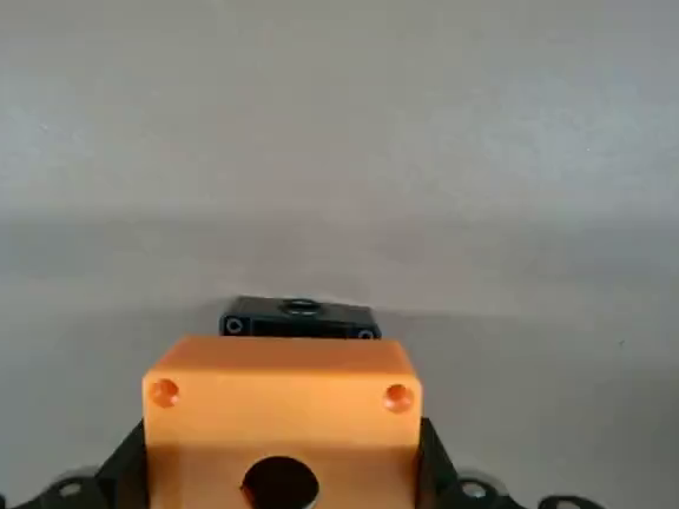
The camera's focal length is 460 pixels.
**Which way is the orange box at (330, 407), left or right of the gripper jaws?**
Right

